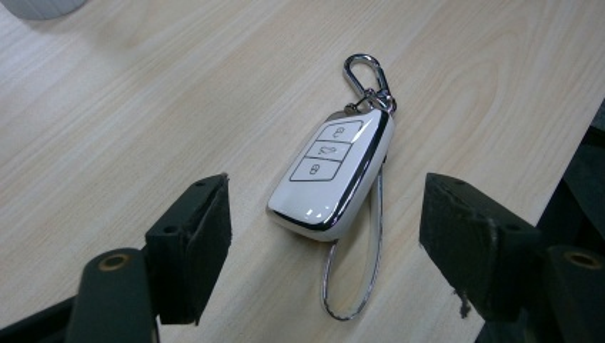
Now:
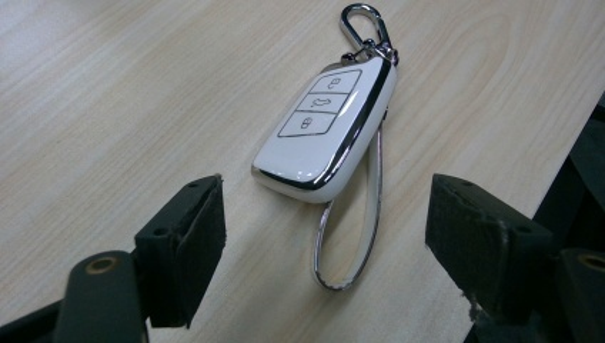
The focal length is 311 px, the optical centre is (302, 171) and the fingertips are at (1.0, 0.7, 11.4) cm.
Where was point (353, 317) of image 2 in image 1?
out of view
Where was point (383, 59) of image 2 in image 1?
[381, 111]
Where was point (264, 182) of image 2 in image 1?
[277, 220]
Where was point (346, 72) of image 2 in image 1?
[349, 122]
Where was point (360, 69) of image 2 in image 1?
[361, 120]
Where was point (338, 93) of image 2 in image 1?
[343, 142]
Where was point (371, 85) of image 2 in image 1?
[371, 135]
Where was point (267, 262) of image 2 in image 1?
[280, 292]
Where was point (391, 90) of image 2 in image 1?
[390, 138]
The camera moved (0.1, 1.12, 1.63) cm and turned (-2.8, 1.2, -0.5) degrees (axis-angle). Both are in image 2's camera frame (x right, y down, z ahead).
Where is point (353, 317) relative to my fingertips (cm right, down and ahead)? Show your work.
Same point in image 1: out of view, so can't triangulate
Depth ≈ 11.9 cm
Right of the camera = (x − centre x) × depth ÷ focal length = (353 − 302) × 11.9 ÷ 311 = 2.0 cm
Down from the camera = (y − centre y) × depth ÷ focal length = (317 − 171) × 11.9 ÷ 311 = 5.6 cm
Offset = (right, down, depth) − fingertips = (2.0, 5.6, 11.9) − (1.0, 0.7, 11.4) = (1.0, 4.9, 0.5) cm
Between the fingers? no
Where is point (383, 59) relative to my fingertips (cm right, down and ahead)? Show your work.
Same point in image 1: (381, 111)
Lens distortion: small
Without the rotation = (381, 111) rotated by (2.8, -1.2, 0.5) degrees = (375, 96)
Shift in y = 96 − 59 = 37 px
Pixels from centre = 96 − 171 = -75 px
Depth = (focal length × move down − pixels from centre × move ahead) ÷ shift = (311 × 1.12 − (-75) × 1.63) ÷ 37 = (348.32 − (-122.25)) ÷ 37 = 470.57 ÷ 37 = 12.7 cm
Right of the camera = (x − centre x) × depth ÷ focal length = (383 − 302) × 12.7 ÷ 311 = 3.3 cm
Down from the camera = (y − centre y) × depth ÷ focal length = (59 − 171) × 12.7 ÷ 311 = -4.6 cm
Offset = (right, down, depth) − fingertips = (3.3, -4.6, 12.7) − (1.0, 0.7, 11.4) = (2.3, -5.3, 1.3) cm
Between the fingers? no
